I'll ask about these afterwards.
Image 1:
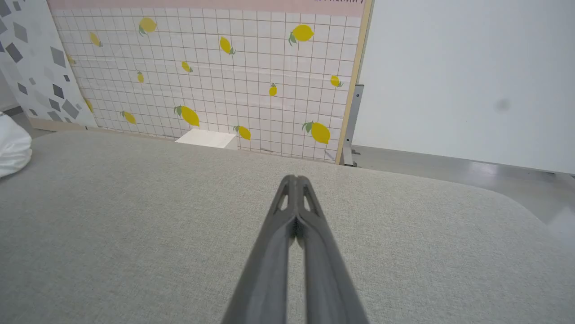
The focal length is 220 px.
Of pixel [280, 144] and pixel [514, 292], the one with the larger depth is pixel [280, 144].
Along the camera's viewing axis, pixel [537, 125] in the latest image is 91.2 cm out.
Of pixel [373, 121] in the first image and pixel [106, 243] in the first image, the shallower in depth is pixel [106, 243] in the first image.
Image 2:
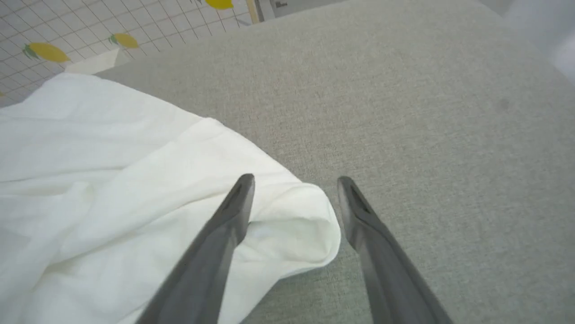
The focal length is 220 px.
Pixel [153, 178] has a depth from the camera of 16.8 cm.
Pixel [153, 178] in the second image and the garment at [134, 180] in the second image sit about 1.5 cm from each other.
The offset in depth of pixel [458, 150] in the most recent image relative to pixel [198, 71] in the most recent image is -8.2 cm.
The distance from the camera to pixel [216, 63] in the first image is 84.7 cm.
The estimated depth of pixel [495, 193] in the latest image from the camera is 15.5 cm.
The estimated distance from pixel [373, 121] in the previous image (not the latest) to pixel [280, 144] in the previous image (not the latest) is 45.5 cm.
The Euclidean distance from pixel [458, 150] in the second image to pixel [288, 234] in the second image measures 14.7 cm.
